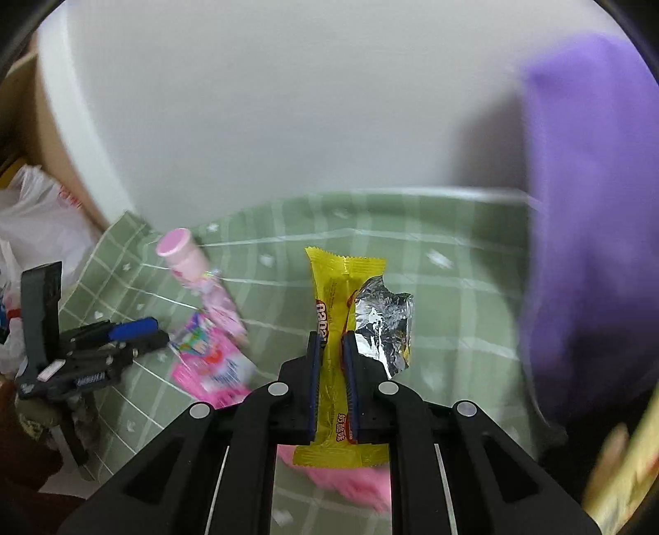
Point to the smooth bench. no smooth bench visible
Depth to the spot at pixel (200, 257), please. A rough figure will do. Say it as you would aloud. thirty-one centimetres
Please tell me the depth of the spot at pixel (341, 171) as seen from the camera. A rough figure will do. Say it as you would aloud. twenty-three centimetres
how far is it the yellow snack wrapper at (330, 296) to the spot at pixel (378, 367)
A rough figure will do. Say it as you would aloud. four centimetres
